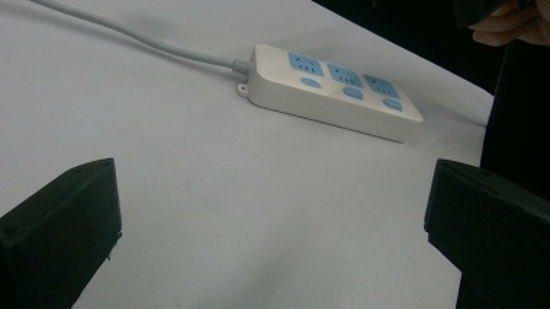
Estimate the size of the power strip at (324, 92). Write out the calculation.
Actual size: about 16.6 cm
Endpoints: (250, 72), (422, 119)
Size in the image = sqrt((422 - 250)^2 + (119 - 72)^2) = 178 px
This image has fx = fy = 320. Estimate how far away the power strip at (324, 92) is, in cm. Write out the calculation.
Distance from the camera = focal length * actual size / size in the image = 320 * 16.6 / 178 = 29.8 cm
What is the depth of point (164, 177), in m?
0.196
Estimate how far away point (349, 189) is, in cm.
23.7
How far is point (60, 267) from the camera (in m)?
0.066
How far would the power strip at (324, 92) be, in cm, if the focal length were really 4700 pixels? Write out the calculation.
Distance from the camera = focal length * actual size / size in the image = 4700 * 16.6 / 178 = 438.3 cm
